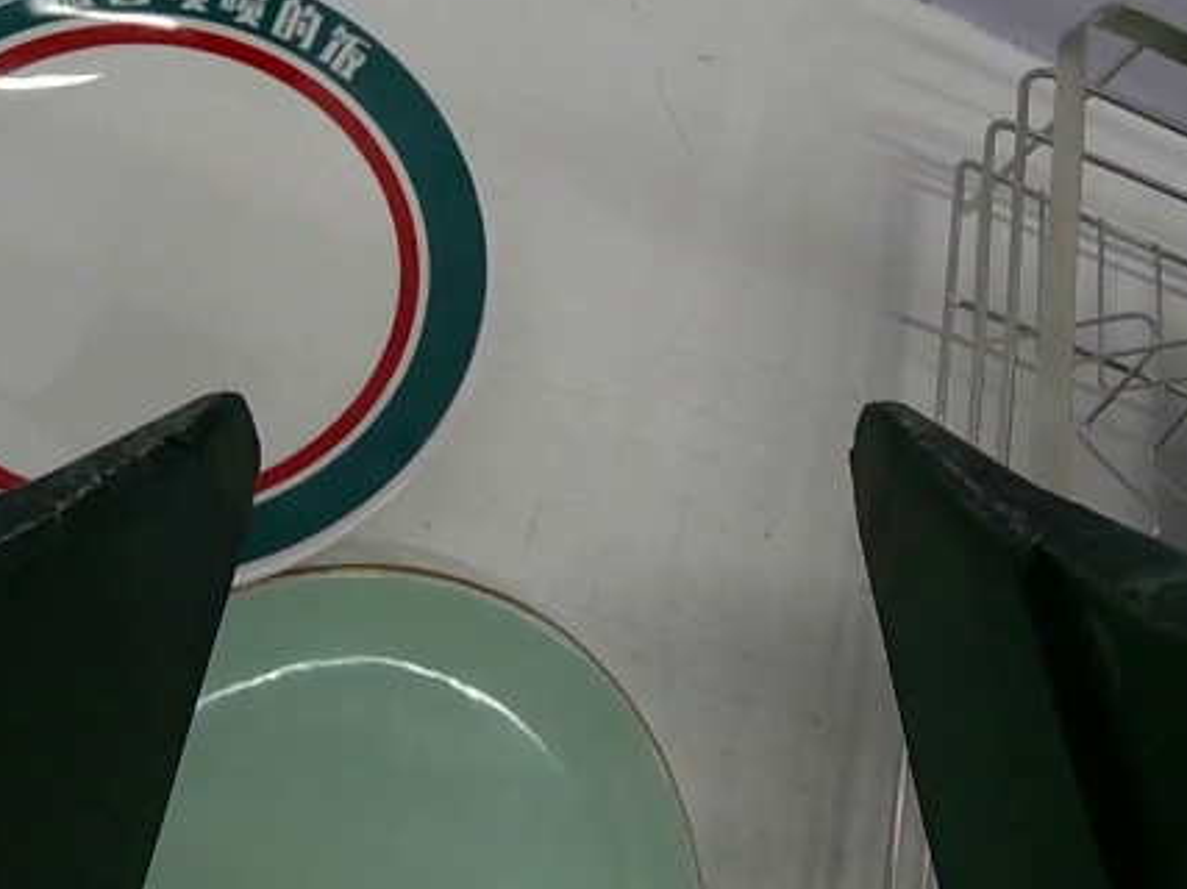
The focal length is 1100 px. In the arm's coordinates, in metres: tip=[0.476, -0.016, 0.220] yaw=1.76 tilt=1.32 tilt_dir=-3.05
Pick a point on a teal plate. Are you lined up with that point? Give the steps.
Teal plate: pixel (421, 776)
Where the gripper would land, going straight down: (342, 605)
Error right in the picture ≈ 0.028 m
Error up in the picture ≈ -0.045 m
Picture right, in the arm's axes = (cos(yaw), sin(yaw)) = (cos(1.76), sin(1.76)) = (-0.188, 0.982)
Picture up, in the arm's axes = (-sin(yaw), cos(yaw)) = (-0.982, -0.188)
Move = error right × picture right + error up × picture up = 0.028 × (-0.188, 0.982) + (-0.045) × (-0.982, -0.188) = (0.039, 0.036) m
Goal = tip + move = (0.476, -0.016) + (0.039, 0.036) = (0.515, 0.020) m
Length of the move = √(0.039² + 0.036²) = 0.053 m
Lined up (within 0.02 m)? 0.053 ≥ 0.02, so no
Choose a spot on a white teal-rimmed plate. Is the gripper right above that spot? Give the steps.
White teal-rimmed plate: pixel (112, 190)
Where the gripper would land, going straight down: (342, 605)
Error right in the picture ≈ -0.081 m
Error up in the picture ≈ 0.121 m
Picture right, in the arm's axes = (cos(yaw), sin(yaw)) = (cos(1.76), sin(1.76)) = (-0.188, 0.982)
Picture up, in the arm's axes = (-sin(yaw), cos(yaw)) = (-0.982, -0.188)
Move = error right × picture right + error up × picture up = -0.081 × (-0.188, 0.982) + 0.121 × (-0.982, -0.188) = (-0.104, -0.102) m
Goal = tip + move = (0.476, -0.016) + (-0.104, -0.102) = (0.372, -0.118) m
Length of the move = √((-0.104)² + (-0.102)²) = 0.146 m
Lined up (within 0.02 m)? 0.146 ≥ 0.02, so no
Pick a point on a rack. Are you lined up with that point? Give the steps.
Rack: pixel (1138, 240)
Where the gripper would land, going straight down: (342, 605)
Error right in the picture ≈ 0.332 m
Error up in the picture ≈ 0.173 m
Picture right, in the arm's axes = (cos(yaw), sin(yaw)) = (cos(1.76), sin(1.76)) = (-0.188, 0.982)
Picture up, in the arm's axes = (-sin(yaw), cos(yaw)) = (-0.982, -0.188)
Move = error right × picture right + error up × picture up = 0.332 × (-0.188, 0.982) + 0.173 × (-0.982, -0.188) = (-0.232, 0.294) m
Goal = tip + move = (0.476, -0.016) + (-0.232, 0.294) = (0.244, 0.278) m
Length of the move = √((-0.232)² + 0.294²) = 0.375 m
Lined up (within 0.02 m)? 0.375 ≥ 0.02, so no
